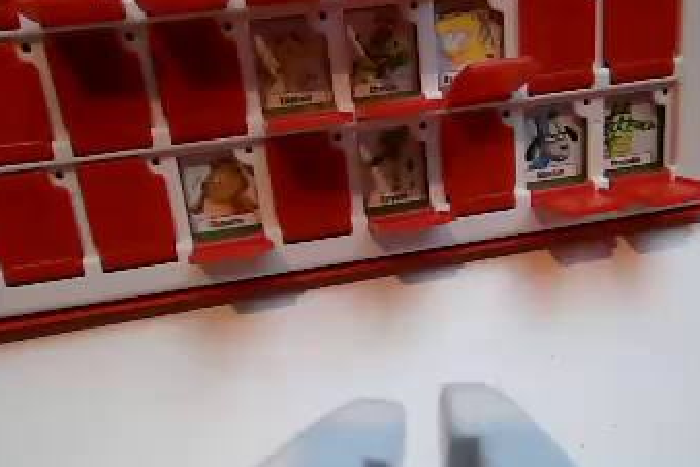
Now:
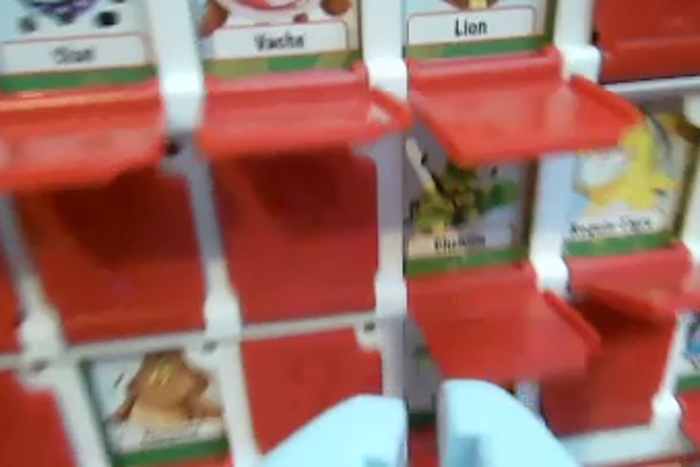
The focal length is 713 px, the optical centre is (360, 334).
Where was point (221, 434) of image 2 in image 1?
[257, 219]
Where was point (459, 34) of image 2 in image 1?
out of view
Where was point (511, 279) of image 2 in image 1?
[413, 103]
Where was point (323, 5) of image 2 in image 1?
out of view
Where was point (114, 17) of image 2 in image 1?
out of view
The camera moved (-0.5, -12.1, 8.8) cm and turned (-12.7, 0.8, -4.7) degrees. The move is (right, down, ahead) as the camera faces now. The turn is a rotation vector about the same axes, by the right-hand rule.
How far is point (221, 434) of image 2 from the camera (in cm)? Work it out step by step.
In image 1: (257, 219)
Lens distortion: small
With the camera's turn undone = (257, 219) rotated by (12.7, -0.8, 4.7) degrees = (257, 38)
Parallax in y = 38 - 434 = -396 px
Pixels from centre = 38 - 334 = -296 px
Depth = (focal length * move down - pixels from centre * move ahead) / parallax = (713 * (-12.1) - (-296) * 8.8) / (-396) = (-8627.3 - (-2604.8)) / (-396) = -6022.5 / (-396) = 15.2 cm
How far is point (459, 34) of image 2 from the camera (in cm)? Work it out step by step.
In image 1: out of view, so can't triangulate
Depth by eye ~ 11.5 cm
